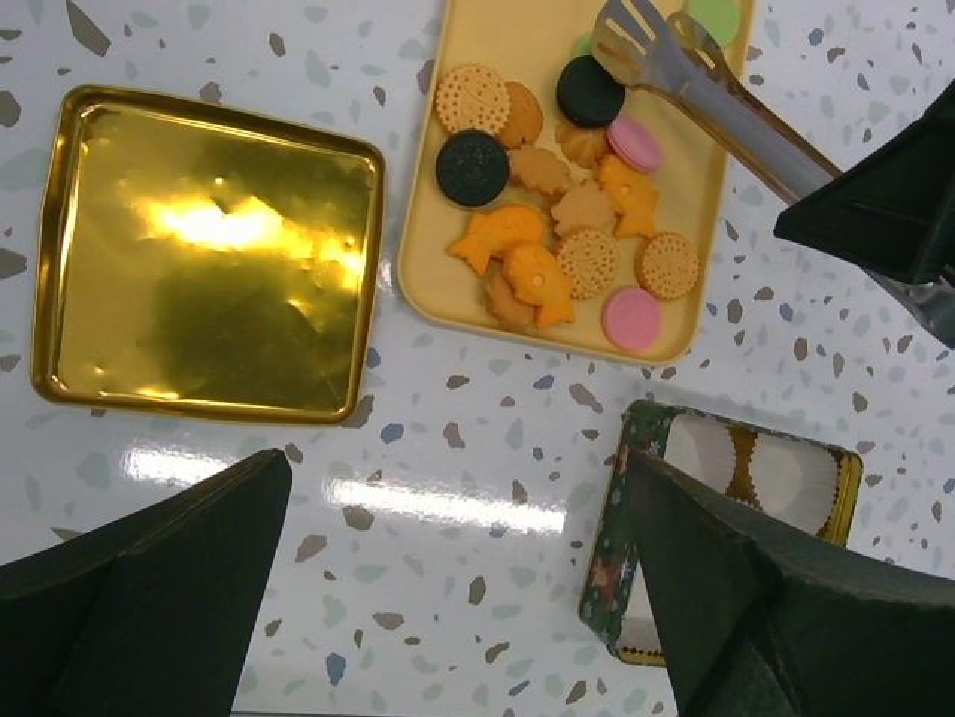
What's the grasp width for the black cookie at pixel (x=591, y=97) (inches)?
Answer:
From the image, the width of the black cookie at pixel (x=591, y=97) is estimated at 1.7 inches.
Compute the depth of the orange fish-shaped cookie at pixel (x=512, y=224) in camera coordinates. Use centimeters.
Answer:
The orange fish-shaped cookie at pixel (x=512, y=224) sits 37.0 centimeters from the camera.
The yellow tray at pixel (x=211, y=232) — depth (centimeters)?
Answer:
From the lens, the yellow tray at pixel (x=211, y=232) is about 33.9 centimeters away.
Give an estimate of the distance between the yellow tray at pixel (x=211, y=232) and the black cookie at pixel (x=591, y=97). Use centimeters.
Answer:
distance from the yellow tray at pixel (x=211, y=232) to the black cookie at pixel (x=591, y=97) is roughly 25.2 centimeters
